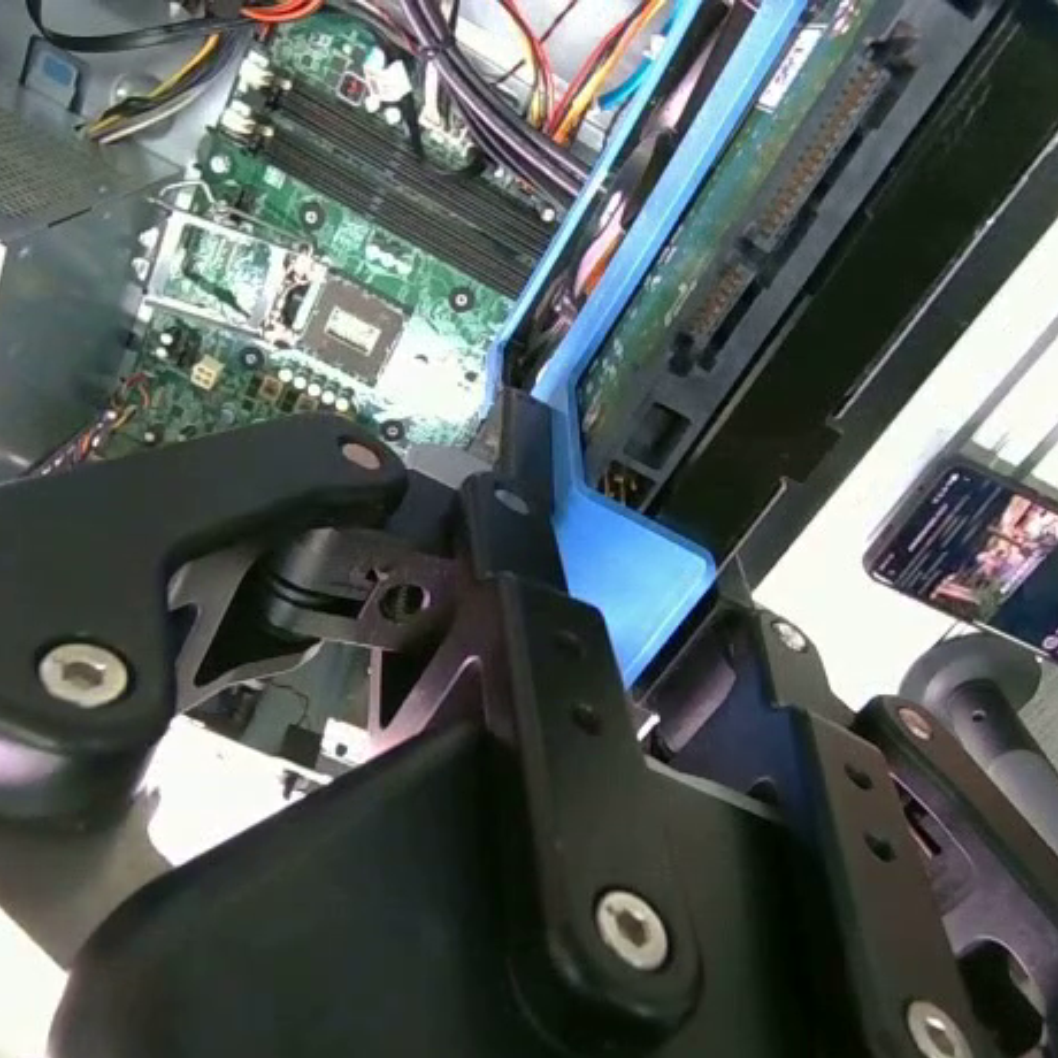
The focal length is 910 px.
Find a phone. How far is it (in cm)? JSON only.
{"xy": [978, 546], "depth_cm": 47.7}
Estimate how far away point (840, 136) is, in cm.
11.4
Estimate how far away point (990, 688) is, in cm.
51.9
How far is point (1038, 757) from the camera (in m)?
0.475
